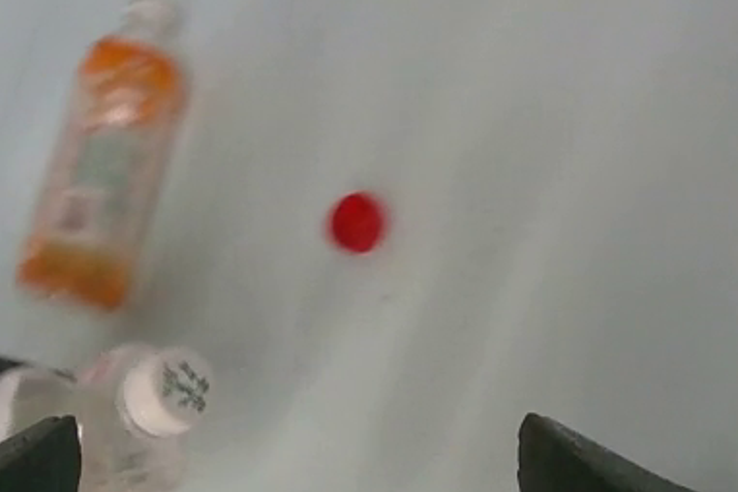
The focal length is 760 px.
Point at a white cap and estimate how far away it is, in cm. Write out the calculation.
Location: (163, 396)
Edges: (134, 423), (200, 357)
Apparent size = √((200 - 134)² + (423 - 357)²) = 93 px
Real size ≈ 3.6 cm
Depth = focal length × real size / apparent size = 760 × 3.6 / 93 = 29.4 cm
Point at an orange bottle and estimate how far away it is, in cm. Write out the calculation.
Location: (103, 186)
Edges: (62, 134), (162, 164)
Apparent size = √((162 - 62)² + (164 - 134)²) = 104 px
Real size ≈ 6.9 cm
Depth = focal length × real size / apparent size = 760 × 6.9 / 104 = 50.4 cm
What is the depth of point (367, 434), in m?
0.389
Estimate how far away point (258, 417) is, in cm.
43.0
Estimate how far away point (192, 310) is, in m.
0.477
